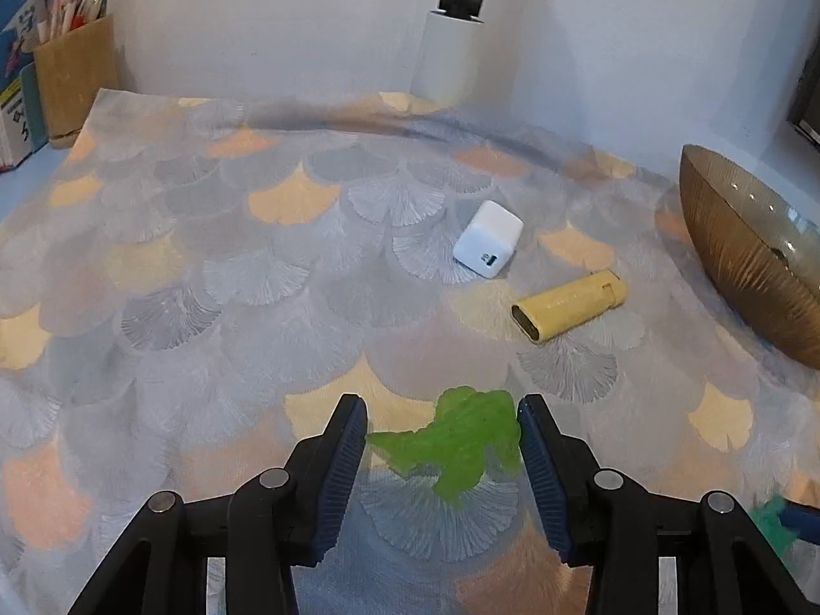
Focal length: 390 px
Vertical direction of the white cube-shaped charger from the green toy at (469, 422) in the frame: up
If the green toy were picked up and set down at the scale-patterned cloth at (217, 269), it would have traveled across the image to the left.
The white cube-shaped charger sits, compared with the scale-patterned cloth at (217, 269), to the right in the photo.
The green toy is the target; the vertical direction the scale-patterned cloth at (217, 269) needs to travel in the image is down.
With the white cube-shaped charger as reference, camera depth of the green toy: closer.
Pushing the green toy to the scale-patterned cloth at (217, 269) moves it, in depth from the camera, farther
